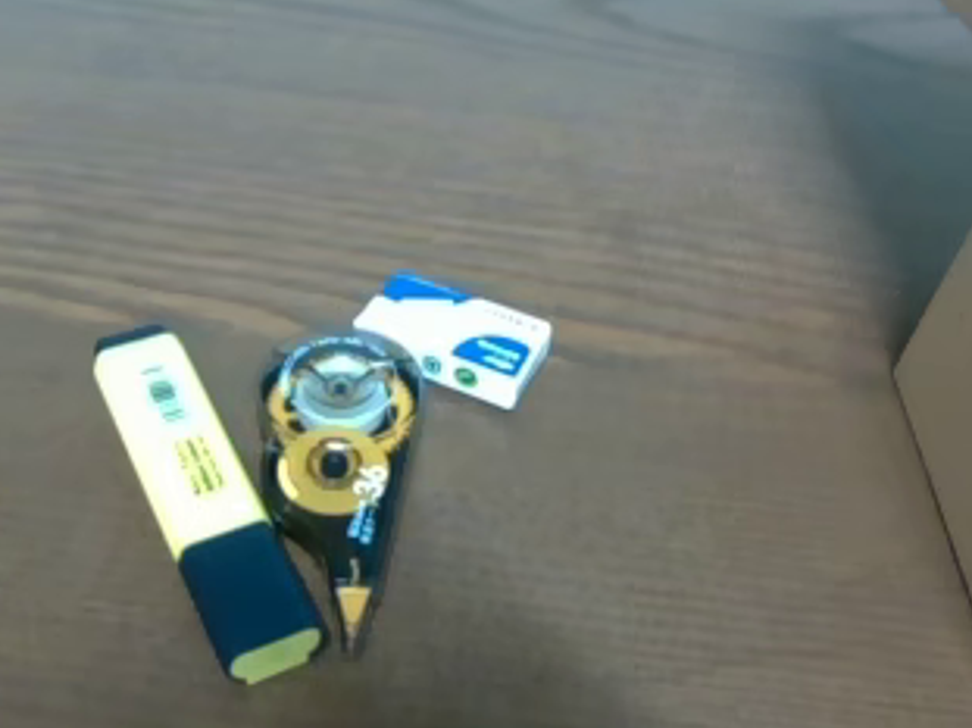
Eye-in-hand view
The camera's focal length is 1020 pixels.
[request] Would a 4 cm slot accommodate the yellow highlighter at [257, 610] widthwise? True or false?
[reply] True
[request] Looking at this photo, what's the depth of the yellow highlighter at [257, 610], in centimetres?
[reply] 23.5 cm
